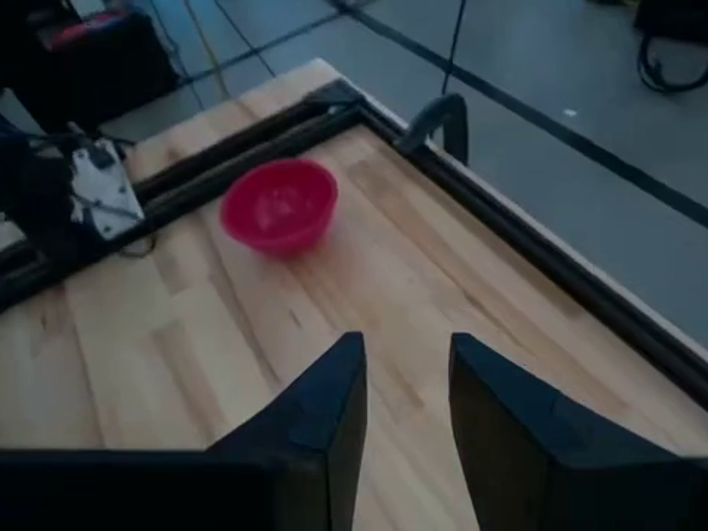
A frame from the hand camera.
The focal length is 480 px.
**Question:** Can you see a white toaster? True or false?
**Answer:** false

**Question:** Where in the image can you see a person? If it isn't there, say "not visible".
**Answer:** not visible

